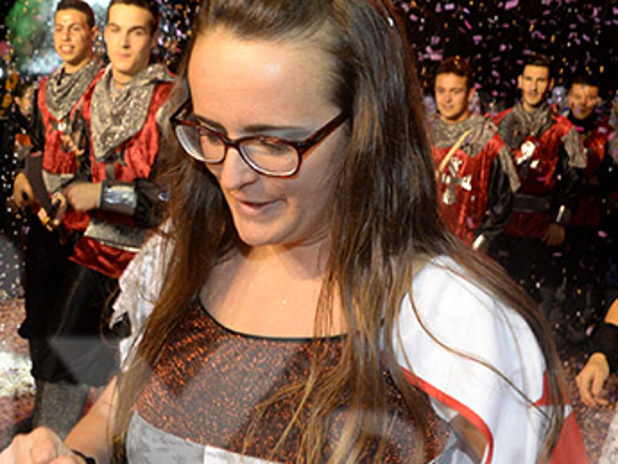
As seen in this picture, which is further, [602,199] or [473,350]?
[602,199]

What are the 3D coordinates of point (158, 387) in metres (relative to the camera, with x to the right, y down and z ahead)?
(-0.23, 0.24, 1.61)

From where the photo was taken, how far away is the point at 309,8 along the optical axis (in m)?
1.49

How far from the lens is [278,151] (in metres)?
1.48

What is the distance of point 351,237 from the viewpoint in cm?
158

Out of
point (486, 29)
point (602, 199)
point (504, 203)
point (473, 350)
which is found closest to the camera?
point (473, 350)

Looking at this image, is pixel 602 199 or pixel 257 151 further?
pixel 602 199

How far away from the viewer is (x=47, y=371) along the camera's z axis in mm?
5429

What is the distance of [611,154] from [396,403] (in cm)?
916

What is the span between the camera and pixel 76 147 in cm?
504

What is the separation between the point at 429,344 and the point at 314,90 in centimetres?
39

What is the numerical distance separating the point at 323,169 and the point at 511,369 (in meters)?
0.38

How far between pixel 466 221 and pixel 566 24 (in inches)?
327

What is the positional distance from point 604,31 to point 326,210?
13606mm

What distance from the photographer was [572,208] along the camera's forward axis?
9196 millimetres

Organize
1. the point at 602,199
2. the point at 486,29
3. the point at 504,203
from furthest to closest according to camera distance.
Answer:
1. the point at 486,29
2. the point at 602,199
3. the point at 504,203

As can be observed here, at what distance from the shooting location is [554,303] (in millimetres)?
9791

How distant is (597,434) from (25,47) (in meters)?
10.2

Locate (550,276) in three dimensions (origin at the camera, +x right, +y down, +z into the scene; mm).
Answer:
(2092, 408, 9607)

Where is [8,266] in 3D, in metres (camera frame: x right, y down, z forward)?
(-2.97, 0.33, 10.08)

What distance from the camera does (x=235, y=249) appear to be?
69.8 inches

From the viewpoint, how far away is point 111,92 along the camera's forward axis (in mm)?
4938

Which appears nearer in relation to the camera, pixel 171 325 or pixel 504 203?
pixel 171 325
